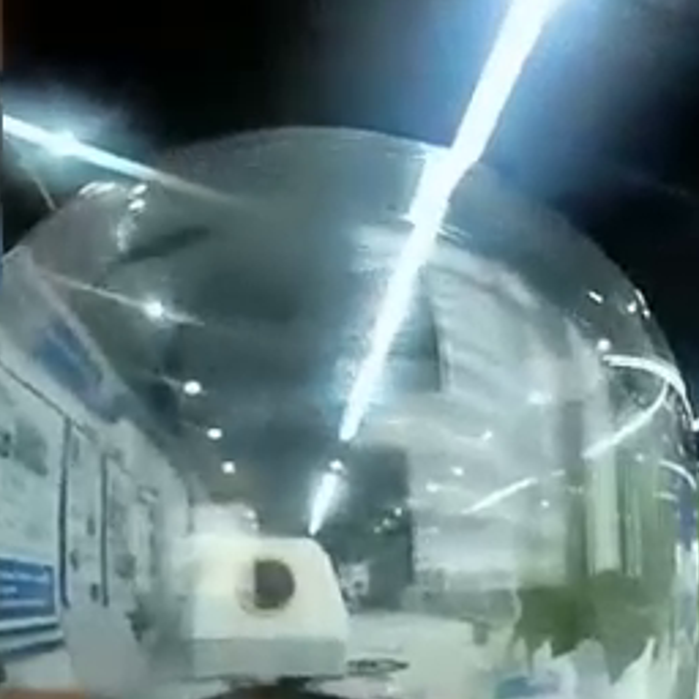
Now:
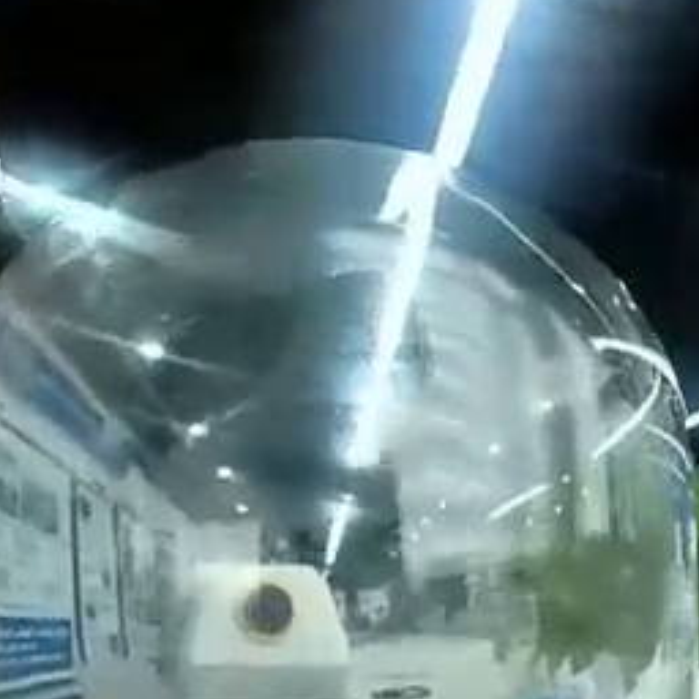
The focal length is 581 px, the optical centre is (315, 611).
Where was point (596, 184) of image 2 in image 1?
[617, 184]
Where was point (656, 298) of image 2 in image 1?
[668, 303]
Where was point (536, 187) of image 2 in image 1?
[555, 187]
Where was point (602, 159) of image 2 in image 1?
[625, 160]
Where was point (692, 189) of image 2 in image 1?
out of view
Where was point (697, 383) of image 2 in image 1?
out of view
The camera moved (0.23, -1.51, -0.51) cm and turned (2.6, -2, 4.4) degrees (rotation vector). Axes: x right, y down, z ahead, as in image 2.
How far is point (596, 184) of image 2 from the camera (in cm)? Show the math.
In image 1: (617, 184)
Lens distortion: too large to triangulate
Depth ~ 193.2 cm
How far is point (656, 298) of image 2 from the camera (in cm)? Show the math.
In image 1: (668, 303)
Lens distortion: too large to triangulate
Depth ~ 267.7 cm
